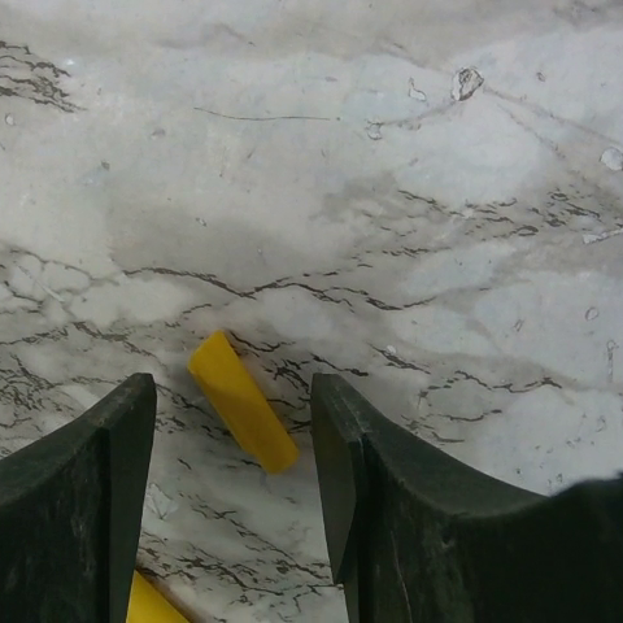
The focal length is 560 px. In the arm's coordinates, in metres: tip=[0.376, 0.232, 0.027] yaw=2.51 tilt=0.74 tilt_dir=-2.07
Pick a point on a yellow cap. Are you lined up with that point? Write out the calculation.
Yellow cap: at (216, 366)
Going straight down, the gripper lands at: (238, 376)
Error right in the picture ~ -0.007 m
Error up in the picture ~ 0.002 m
Picture right, in the arm's axes = (cos(yaw), sin(yaw)) = (cos(2.51), sin(2.51)) = (-0.807, 0.590)
Picture up, in the arm's axes = (-sin(yaw), cos(yaw)) = (-0.590, -0.807)
Move = error right * picture right + error up * picture up = -0.007 * (-0.807, 0.590) + 0.002 * (-0.590, -0.807) = (0.004, -0.006) m
Target = tip + move = (0.376, 0.232) + (0.004, -0.006) = (0.380, 0.226) m
Length of the move = sqrt(0.004**2 + (-0.006)**2) = 0.007 m
Lined up (within 0.02 m)? 0.007 < 0.02, so yes
